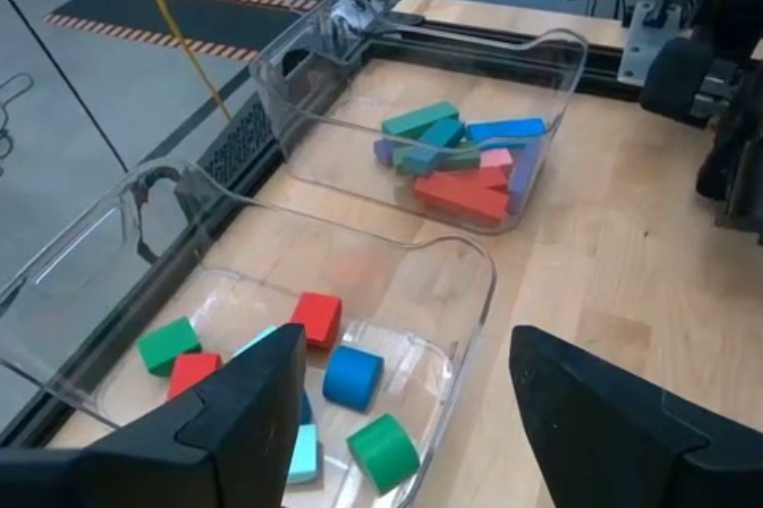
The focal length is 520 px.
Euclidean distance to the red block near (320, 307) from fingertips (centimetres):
25.4
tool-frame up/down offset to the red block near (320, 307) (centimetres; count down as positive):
9.4
